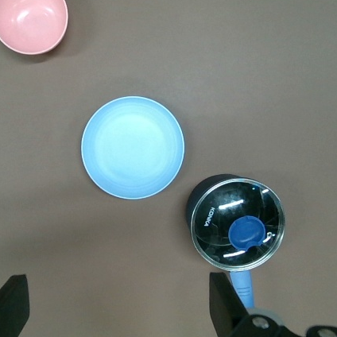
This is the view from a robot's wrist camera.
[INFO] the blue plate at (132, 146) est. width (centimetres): 20
